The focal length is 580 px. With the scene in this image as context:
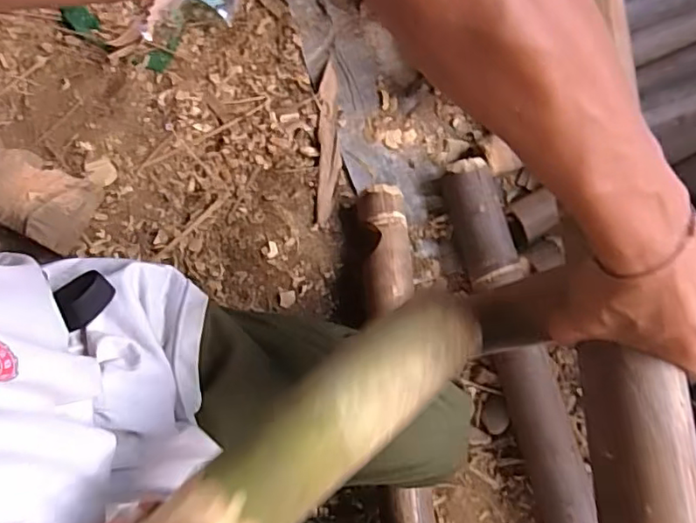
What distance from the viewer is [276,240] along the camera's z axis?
78.9 cm

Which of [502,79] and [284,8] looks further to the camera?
[284,8]

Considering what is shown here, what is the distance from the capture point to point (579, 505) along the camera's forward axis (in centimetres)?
68.0

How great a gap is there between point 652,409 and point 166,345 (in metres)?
0.360

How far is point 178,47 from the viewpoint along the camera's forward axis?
0.852m

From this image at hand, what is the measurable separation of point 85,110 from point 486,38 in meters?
0.748

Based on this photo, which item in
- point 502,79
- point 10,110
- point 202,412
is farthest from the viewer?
point 10,110

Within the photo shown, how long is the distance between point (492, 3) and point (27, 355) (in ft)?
0.963

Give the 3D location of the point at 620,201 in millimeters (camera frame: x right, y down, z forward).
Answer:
(130, -29, 288)

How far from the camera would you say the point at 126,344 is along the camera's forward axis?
1.512ft

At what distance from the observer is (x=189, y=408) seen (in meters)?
0.483

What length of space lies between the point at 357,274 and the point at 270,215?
14.5 cm

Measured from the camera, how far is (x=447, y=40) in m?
0.235

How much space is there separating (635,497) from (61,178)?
0.742 metres

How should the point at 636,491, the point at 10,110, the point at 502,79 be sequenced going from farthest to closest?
1. the point at 10,110
2. the point at 636,491
3. the point at 502,79

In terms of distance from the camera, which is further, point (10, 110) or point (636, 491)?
point (10, 110)

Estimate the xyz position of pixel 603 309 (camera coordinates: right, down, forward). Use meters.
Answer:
(0.146, 0.028, 0.341)

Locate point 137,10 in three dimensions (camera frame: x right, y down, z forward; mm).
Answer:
(-311, -371, 849)

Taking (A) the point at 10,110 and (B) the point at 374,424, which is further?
(A) the point at 10,110

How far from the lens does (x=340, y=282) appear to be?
2.586 ft

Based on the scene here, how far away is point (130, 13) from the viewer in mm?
846

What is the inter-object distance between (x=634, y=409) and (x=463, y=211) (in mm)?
427

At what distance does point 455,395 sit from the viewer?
59.4 cm
